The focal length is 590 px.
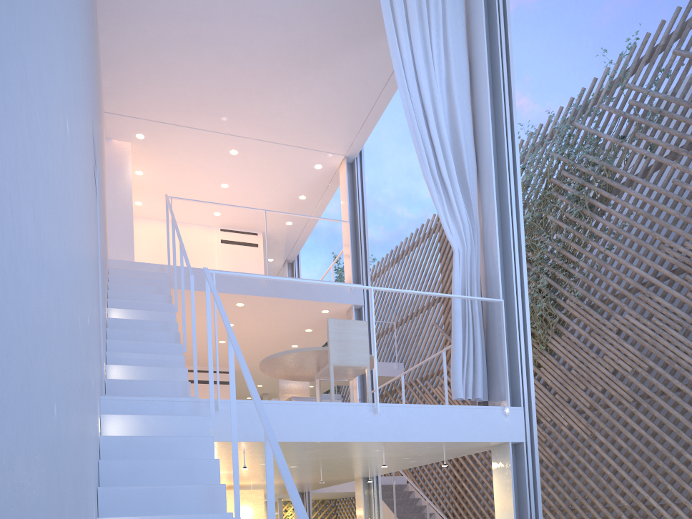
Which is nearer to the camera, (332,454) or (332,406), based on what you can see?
(332,406)

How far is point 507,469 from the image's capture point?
8.45ft

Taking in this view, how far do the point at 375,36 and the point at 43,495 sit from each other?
12.9ft

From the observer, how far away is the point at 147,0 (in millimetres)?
3907

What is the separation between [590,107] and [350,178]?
1.89 meters

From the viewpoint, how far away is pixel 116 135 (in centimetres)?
486

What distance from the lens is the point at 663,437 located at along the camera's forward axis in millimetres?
3810

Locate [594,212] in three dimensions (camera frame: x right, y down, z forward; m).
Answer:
(1.89, -0.32, 4.96)

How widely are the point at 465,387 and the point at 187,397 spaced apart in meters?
1.29

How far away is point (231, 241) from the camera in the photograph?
607cm

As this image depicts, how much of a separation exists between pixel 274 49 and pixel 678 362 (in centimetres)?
317

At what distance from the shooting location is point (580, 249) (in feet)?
16.1

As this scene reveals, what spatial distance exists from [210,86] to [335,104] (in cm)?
83

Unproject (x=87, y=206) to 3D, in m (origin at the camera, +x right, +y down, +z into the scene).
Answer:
(-0.74, -0.14, 1.86)

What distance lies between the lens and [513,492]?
8.24ft

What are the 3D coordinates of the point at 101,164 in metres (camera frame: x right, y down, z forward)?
(-1.27, -0.45, 3.47)

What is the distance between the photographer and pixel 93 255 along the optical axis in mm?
2071

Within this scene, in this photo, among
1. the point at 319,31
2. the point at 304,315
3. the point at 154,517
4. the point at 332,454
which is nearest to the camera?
the point at 154,517

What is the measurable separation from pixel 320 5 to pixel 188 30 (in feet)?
2.52

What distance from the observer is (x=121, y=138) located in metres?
4.89

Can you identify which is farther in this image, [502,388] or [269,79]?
[269,79]

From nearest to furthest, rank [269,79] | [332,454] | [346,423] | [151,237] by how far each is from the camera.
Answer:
[346,423], [332,454], [269,79], [151,237]

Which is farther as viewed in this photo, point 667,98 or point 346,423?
point 667,98
